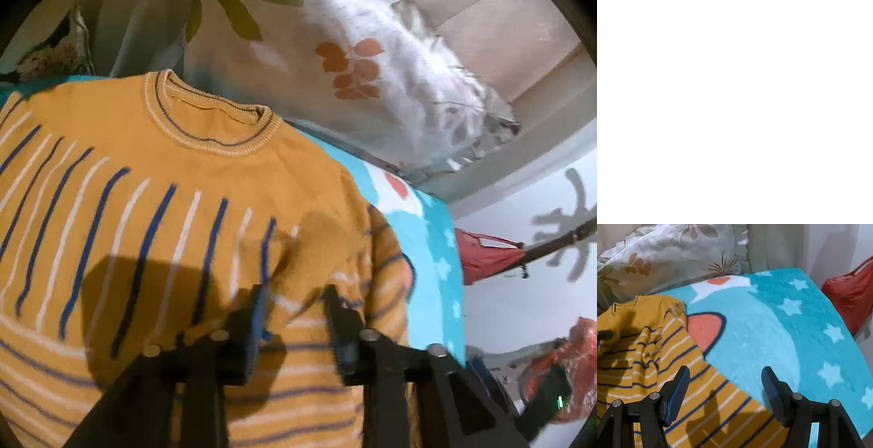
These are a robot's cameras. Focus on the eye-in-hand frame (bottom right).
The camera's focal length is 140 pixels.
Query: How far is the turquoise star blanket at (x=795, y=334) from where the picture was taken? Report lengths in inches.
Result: It's 9.3 inches away.
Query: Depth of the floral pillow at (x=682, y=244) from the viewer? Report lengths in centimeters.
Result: Roughly 25.3 centimeters from the viewpoint.
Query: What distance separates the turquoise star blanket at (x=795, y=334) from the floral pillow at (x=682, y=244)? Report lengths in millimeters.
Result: Close to 311 millimeters.
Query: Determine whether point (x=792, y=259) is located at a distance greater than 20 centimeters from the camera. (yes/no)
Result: yes
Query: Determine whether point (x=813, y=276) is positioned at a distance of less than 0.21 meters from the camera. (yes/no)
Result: no
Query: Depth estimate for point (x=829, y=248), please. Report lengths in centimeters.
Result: Looks like 39.9 centimeters.
